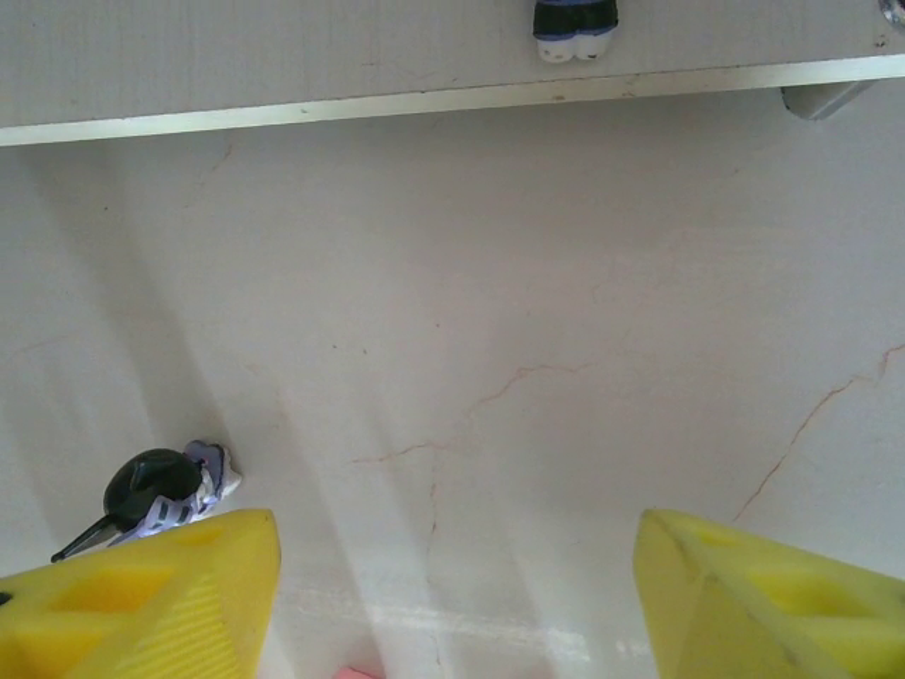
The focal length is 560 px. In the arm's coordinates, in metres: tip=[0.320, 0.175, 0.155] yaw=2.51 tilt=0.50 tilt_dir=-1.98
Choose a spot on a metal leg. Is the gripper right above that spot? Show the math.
Metal leg: pixel (812, 102)
Going straight down, the gripper lands at: (495, 427)
Offset right in the picture ≈ 0.119 m
Offset up in the picture ≈ 0.125 m
Picture right, in the arm's axes = (cos(yaw), sin(yaw)) = (cos(2.51), sin(2.51)) = (-0.807, 0.590)
Picture up, in the arm's axes = (-sin(yaw), cos(yaw)) = (-0.590, -0.807)
Move = offset right × picture right + offset up × picture up = 0.119 × (-0.807, 0.590) + 0.125 × (-0.590, -0.807) = (-0.170, -0.031) m
New position = tip + move = (0.320, 0.175) + (-0.170, -0.031) = (0.150, 0.144) m
Distance to move = √((-0.170)² + (-0.031)²) = 0.173 m
Lined up (within 0.02 m)? 0.173 ≥ 0.02, so no
